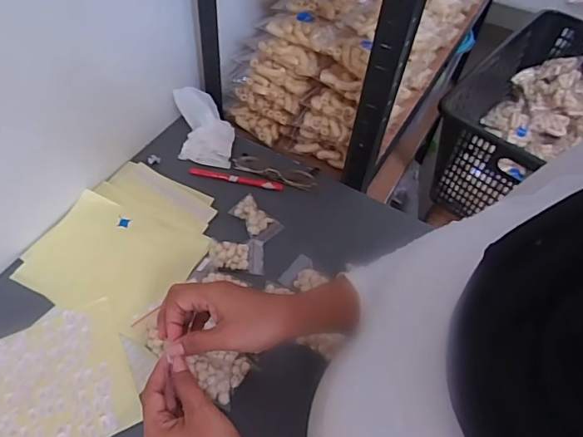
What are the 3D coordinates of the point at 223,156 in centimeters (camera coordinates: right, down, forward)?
(-10.6, -9.6, 72.0)

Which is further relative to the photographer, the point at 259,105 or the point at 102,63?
the point at 259,105

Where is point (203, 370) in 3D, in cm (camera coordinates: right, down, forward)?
(-8.2, 14.1, 42.9)

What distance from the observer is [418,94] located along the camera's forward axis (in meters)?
0.92

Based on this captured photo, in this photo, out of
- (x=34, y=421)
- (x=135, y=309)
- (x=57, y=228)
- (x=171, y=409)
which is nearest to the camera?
(x=171, y=409)

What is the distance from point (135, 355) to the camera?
0.53 meters

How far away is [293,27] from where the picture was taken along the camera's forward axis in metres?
0.70

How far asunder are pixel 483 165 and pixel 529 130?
319 mm

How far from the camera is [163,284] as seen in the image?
0.59 m

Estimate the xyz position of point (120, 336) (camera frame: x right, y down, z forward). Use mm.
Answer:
(-206, 142, 546)

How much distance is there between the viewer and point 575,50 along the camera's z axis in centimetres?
122.1

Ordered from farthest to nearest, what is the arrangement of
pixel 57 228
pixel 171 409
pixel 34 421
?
pixel 57 228, pixel 34 421, pixel 171 409

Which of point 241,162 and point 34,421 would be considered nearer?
point 34,421

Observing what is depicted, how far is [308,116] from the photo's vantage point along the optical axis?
729mm

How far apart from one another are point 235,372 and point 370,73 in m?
0.40

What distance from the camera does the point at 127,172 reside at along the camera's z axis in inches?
27.56

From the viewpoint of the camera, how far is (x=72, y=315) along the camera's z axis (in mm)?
557

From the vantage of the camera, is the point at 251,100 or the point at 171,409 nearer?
the point at 171,409

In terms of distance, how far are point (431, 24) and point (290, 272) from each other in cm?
45.5

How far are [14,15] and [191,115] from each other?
28.2cm

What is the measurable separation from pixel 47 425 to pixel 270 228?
14.01 inches

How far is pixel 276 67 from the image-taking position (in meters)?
0.73

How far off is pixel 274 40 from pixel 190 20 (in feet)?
0.43
